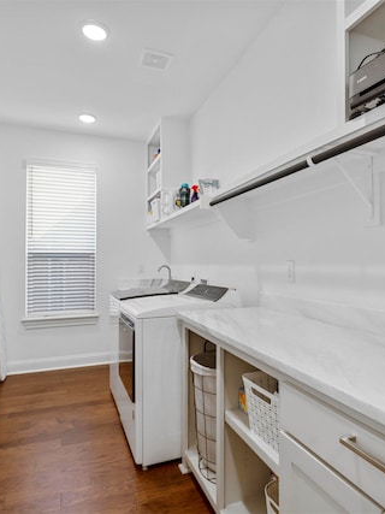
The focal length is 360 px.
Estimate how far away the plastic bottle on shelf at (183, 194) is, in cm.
303.3
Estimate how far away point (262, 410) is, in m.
1.292
